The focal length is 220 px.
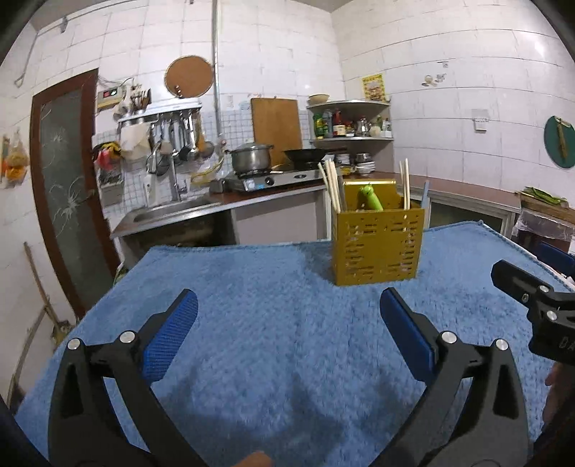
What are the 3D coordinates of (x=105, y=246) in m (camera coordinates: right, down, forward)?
(-1.277, 0.123, 1.174)

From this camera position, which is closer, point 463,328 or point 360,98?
point 463,328

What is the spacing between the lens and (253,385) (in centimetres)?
19.3

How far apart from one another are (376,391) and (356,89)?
7.710 feet

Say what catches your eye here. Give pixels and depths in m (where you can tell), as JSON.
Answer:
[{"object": "yellow perforated utensil holder", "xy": [377, 248], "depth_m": 0.332}, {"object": "glass door", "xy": [65, 186]}, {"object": "green frog-topped utensil", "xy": [372, 197], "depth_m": 0.362}, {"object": "pot", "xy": [252, 160], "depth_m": 1.247}, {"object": "blue towel", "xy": [252, 287], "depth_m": 0.376}, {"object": "sink", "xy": [169, 213], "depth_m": 0.995}]

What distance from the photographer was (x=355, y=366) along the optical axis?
0.668 feet

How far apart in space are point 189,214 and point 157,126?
79.5 cm

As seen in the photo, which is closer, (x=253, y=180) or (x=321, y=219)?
(x=253, y=180)

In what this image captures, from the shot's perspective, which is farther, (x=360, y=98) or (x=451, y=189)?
(x=360, y=98)

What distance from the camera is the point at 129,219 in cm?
100.7

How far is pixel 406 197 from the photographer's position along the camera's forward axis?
1.187 ft

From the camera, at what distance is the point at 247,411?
6.32 inches

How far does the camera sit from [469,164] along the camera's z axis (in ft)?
3.794

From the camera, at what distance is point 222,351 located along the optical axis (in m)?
0.239

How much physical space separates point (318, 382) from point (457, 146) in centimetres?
177.4

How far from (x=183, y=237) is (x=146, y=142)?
2.213ft

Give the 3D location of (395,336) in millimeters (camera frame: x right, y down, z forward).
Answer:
(50, 49, 85)

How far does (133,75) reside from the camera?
3.221ft
